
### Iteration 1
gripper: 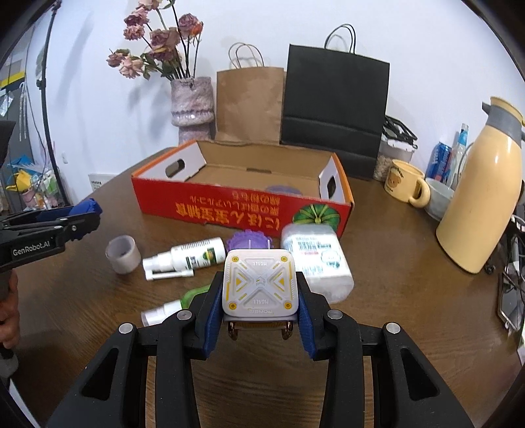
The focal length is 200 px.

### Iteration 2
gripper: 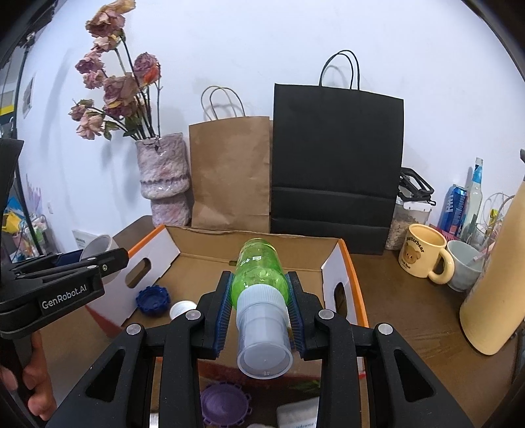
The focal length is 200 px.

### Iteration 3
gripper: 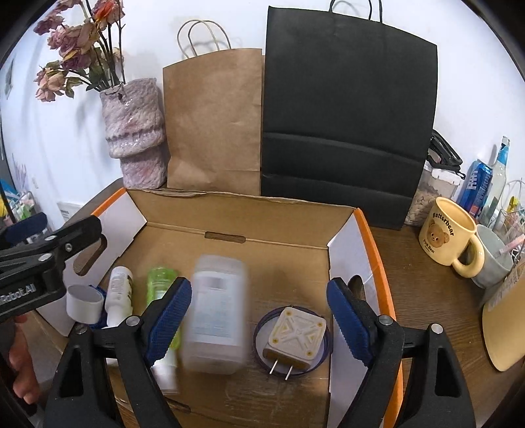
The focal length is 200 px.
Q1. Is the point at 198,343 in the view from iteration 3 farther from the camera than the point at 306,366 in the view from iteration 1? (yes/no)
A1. No

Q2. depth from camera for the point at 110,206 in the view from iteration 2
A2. Approx. 65.0 centimeters

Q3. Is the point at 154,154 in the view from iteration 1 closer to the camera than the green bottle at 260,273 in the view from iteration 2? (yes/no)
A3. No

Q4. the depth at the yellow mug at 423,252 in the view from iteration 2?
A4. Approx. 27.9 centimeters

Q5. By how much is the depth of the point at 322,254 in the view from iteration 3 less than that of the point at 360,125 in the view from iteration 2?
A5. 4.7 centimeters

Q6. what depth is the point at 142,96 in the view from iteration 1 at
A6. Approx. 58.0 centimeters

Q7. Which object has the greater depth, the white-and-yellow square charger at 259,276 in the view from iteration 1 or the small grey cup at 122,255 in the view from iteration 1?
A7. The small grey cup

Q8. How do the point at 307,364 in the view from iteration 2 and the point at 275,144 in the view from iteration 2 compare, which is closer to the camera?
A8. The point at 307,364 in the view from iteration 2

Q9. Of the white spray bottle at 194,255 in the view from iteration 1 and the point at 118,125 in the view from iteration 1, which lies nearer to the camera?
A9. The white spray bottle at 194,255 in the view from iteration 1

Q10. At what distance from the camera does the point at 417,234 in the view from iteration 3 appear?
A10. Approx. 28.2 centimeters

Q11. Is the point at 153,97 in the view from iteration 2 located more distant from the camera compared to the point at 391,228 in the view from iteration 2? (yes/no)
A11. Yes

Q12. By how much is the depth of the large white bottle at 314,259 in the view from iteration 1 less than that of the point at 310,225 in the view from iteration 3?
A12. 5.3 centimeters

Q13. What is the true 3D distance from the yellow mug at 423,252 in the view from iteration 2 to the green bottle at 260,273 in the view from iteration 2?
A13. Approx. 35.3 centimeters

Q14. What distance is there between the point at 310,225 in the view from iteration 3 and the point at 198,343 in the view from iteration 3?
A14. Approx. 18.1 centimeters

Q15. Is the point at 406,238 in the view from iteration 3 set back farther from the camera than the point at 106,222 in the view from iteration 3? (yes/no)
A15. Yes

